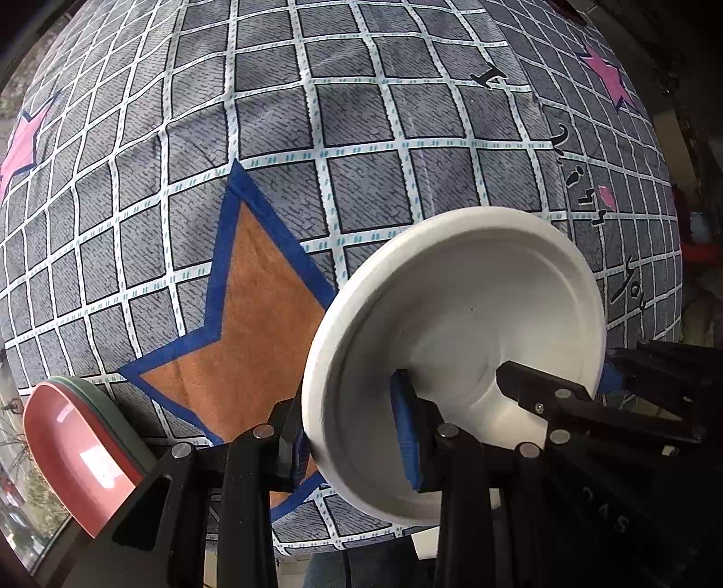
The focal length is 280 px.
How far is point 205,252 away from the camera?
0.446 feet

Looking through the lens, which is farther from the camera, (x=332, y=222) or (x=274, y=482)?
(x=332, y=222)

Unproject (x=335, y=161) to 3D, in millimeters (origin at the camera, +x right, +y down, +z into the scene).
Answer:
(-12, -81, 136)

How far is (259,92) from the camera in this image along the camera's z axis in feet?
0.404

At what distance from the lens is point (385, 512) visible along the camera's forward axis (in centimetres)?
9.2

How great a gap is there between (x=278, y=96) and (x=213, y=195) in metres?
0.071

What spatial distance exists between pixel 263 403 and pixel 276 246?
9.1 centimetres

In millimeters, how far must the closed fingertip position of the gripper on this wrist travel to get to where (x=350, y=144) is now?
127

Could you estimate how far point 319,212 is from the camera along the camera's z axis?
0.140 meters

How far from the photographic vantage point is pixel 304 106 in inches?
5.04

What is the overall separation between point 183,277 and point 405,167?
140 millimetres

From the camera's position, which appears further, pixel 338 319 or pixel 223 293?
pixel 223 293

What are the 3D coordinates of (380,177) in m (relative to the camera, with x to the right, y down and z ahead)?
(0.012, -0.072, 0.140)

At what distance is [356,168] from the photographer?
138mm

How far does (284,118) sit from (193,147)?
0.190ft

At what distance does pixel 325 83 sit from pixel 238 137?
62 mm

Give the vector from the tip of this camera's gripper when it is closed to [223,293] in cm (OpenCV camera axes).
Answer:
(-7.4, -4.4, 1.1)

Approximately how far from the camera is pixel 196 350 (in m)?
0.143

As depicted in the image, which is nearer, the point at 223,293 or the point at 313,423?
the point at 313,423

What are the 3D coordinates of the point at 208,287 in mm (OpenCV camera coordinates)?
(-84, -12, 139)

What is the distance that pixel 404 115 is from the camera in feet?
0.443

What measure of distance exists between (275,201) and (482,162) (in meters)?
0.126

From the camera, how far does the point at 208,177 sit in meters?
0.129
